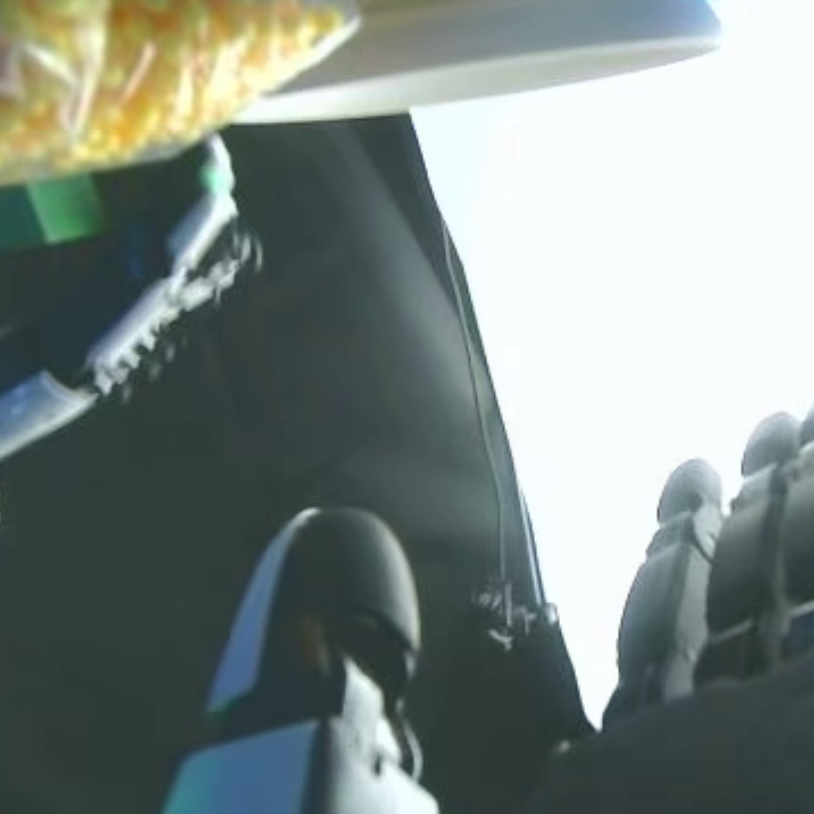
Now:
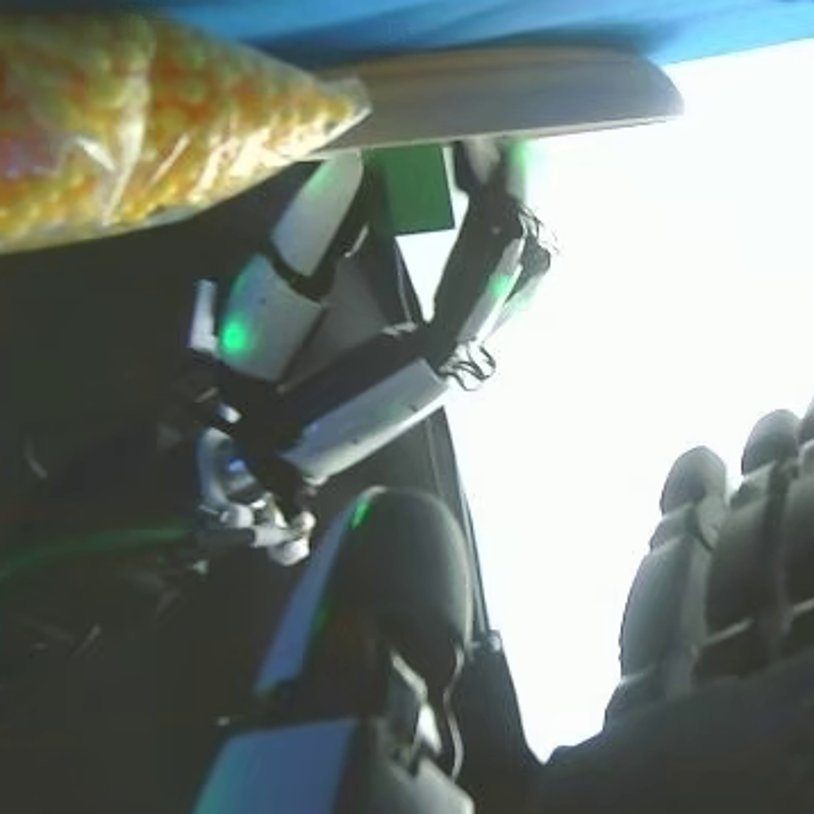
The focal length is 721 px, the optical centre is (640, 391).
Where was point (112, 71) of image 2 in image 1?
out of view
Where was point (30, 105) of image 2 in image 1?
out of view
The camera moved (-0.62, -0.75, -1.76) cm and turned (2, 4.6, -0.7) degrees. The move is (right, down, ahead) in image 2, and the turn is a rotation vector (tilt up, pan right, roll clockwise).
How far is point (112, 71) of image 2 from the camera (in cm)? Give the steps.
Match in image 1: out of view, so can't triangulate
Estimated depth ≈ 11.8 cm
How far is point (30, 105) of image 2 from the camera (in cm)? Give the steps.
Match in image 1: out of view, so can't triangulate
Estimated depth ≈ 11.7 cm
